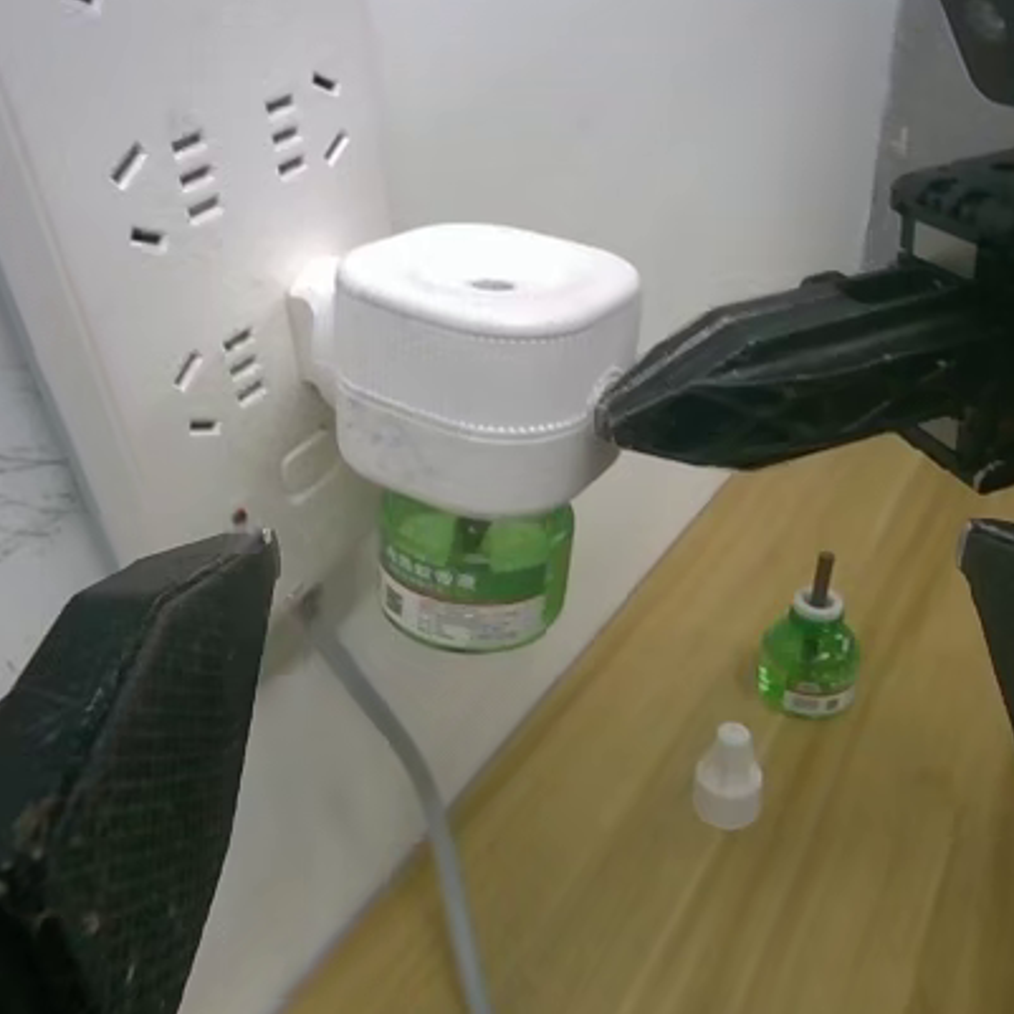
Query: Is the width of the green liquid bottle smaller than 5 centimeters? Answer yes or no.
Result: yes
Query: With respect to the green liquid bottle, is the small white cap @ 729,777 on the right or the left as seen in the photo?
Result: right
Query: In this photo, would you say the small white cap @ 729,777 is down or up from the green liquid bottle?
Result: down
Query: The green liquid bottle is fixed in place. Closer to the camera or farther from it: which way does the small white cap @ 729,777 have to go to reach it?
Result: closer
